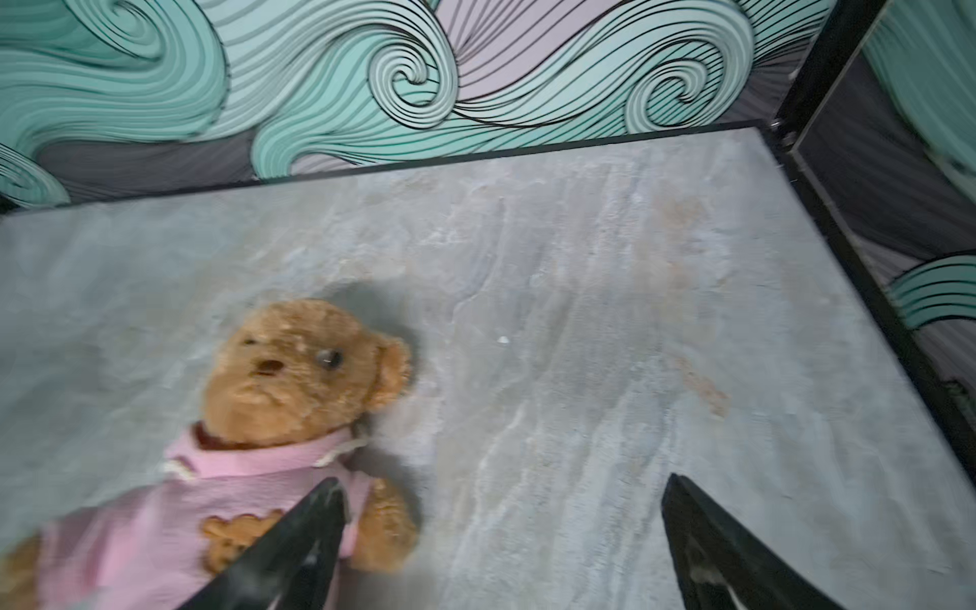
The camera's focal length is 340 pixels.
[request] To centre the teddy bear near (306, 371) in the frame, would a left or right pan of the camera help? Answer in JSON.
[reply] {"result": "left"}
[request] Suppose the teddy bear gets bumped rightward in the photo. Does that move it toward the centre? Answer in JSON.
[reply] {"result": "yes"}
